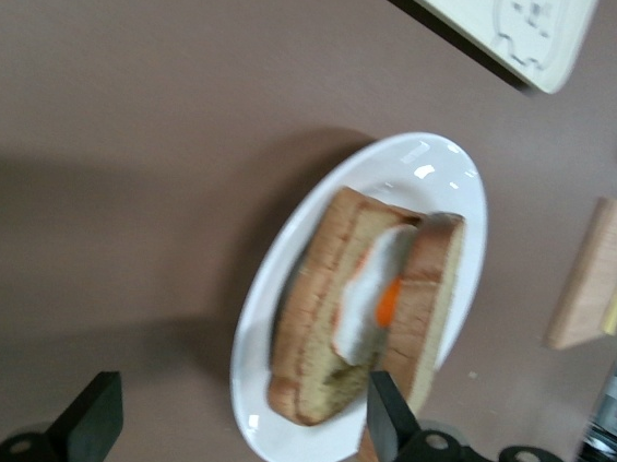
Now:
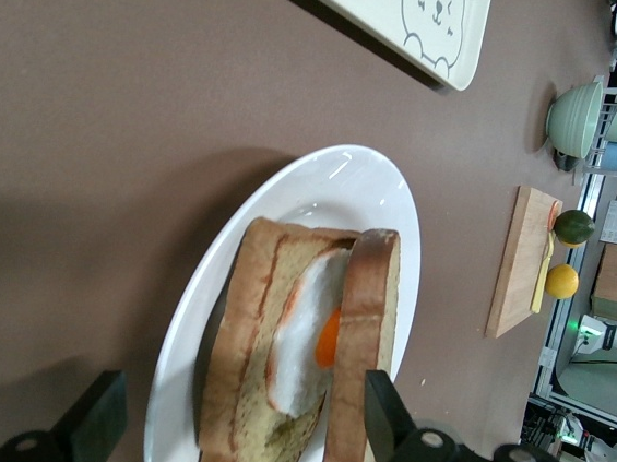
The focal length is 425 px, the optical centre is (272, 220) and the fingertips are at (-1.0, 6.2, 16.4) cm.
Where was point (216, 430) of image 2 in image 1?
[287, 357]
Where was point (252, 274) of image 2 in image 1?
[332, 231]
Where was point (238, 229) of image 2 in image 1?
[326, 194]
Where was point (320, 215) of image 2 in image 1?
[395, 194]
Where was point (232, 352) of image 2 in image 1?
[308, 294]
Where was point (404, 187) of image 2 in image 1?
[475, 177]
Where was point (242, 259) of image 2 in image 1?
[326, 218]
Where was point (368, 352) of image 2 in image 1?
[423, 311]
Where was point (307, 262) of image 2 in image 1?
[379, 230]
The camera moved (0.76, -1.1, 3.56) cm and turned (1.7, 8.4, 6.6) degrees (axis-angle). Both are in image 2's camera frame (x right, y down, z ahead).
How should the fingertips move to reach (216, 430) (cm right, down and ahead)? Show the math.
Match in image 1: (287, 357)
Lens distortion: small
Without the rotation = (287, 357) rotated by (-1.7, -8.4, -6.6) degrees = (241, 372)
Shift in y = 372 − 430 = -58 px
Pixels from centre = 372 − 220 = 152 px
Depth = (focal length × move down − pixels from centre × move ahead) / shift = (425 × (-1.1) − 152 × 3.56) / (-58) = (-467.5 − 541.12) / (-58) = -1008.62 / (-58) = 17.4 cm
Right of the camera = (x − centre x) × depth / focal length = (216 − 272) × 17.4 / 425 = -2.3 cm
Down from the camera = (y − centre y) × depth / focal length = (430 − 220) × 17.4 / 425 = 8.6 cm
From the fingertips = (right, down, depth) − fingertips = (-2.3, 8.6, 17.4) − (-1.0, 6.2, 16.4) = (-1.3, 2.4, 1.0) cm
If I closed now, would that point be between the fingertips? no
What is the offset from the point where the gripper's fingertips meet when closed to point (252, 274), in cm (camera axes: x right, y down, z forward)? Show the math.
Match in image 1: (332, 231)
Lens distortion: small
Without the rotation = (332, 231) rotated by (-1.7, -8.4, -6.6) degrees = (271, 240)
Shift in y = 240 − 274 = -34 px
Pixels from centre = 240 − 220 = 20 px
Depth = (focal length × move down − pixels from centre × move ahead) / shift = (425 × (-1.1) − 20 × 3.56) / (-34) = (-467.5 − 71.2) / (-34) = -538.7 / (-34) = 15.8 cm
Right of the camera = (x − centre x) × depth / focal length = (252 − 272) × 15.8 / 425 = -0.7 cm
Down from the camera = (y − centre y) × depth / focal length = (274 − 220) × 15.8 / 425 = 2.0 cm
From the fingertips = (right, down, depth) − fingertips = (-0.7, 2.0, 15.8) − (-1.0, 6.2, 16.4) = (0.3, -4.2, -0.6) cm
If I closed now, would that point be between the fingertips? no
